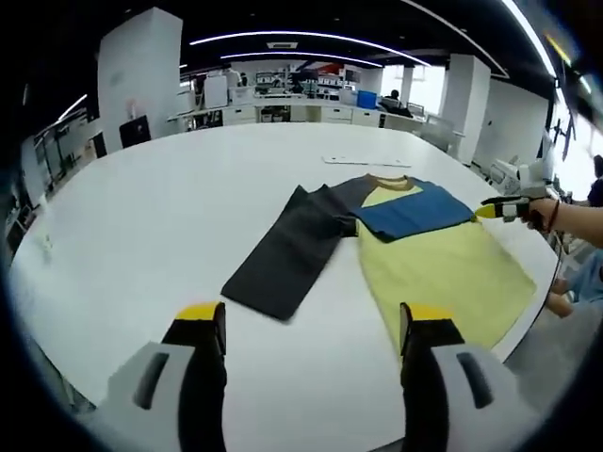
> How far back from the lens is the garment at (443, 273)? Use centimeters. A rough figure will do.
approx. 23 cm
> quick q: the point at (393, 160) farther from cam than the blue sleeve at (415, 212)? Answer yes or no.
yes
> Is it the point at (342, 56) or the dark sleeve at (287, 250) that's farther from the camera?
the point at (342, 56)
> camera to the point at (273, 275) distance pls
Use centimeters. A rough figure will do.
approx. 23 cm
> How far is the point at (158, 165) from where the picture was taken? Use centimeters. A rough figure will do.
approx. 51 cm
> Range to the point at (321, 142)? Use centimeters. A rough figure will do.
approx. 67 cm
